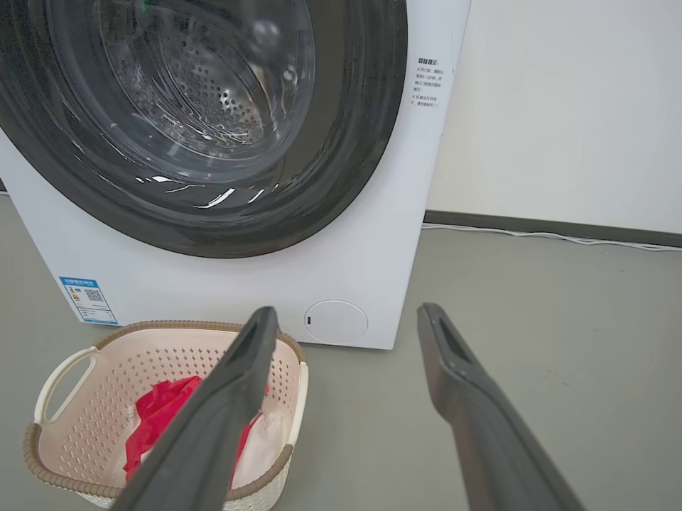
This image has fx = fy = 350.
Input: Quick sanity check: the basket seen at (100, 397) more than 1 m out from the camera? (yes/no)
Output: no
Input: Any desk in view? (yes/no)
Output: no
